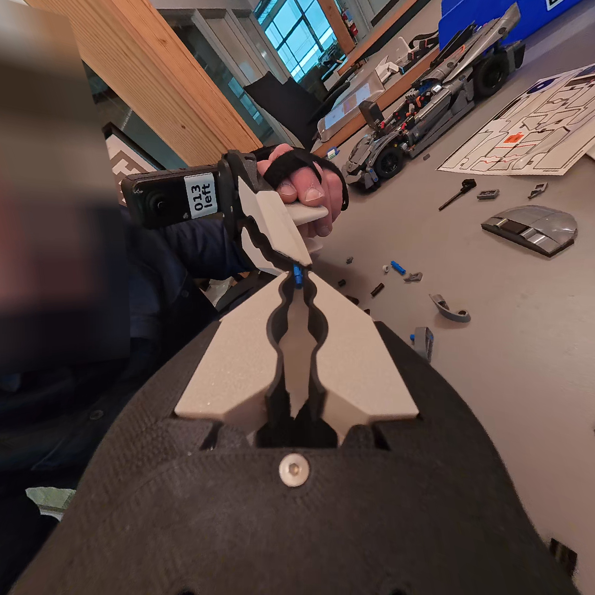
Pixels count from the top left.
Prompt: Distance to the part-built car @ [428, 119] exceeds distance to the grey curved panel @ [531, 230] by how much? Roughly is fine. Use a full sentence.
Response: Relative to the grey curved panel @ [531, 230], the part-built car @ [428, 119] is further back by 19 cm.

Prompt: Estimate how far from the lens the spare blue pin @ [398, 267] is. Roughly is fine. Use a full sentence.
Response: Looking through the camera, the spare blue pin @ [398, 267] is about 26 cm away.

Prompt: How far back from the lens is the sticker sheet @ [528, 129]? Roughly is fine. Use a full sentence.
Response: In this image, the depth of the sticker sheet @ [528, 129] is roughly 26 cm.

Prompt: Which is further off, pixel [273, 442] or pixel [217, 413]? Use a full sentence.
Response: Comparing how far pixel [273, 442] and pixel [217, 413] are from the camera, the farther is pixel [273, 442].

